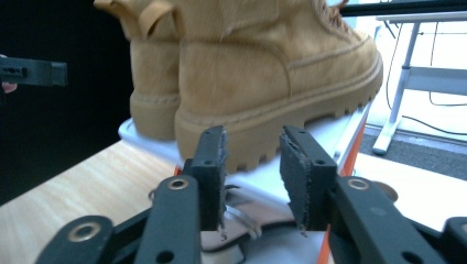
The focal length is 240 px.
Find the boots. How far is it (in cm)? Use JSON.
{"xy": [259, 66], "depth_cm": 16.6}
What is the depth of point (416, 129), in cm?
148.9
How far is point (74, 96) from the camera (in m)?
1.097
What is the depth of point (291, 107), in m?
0.189
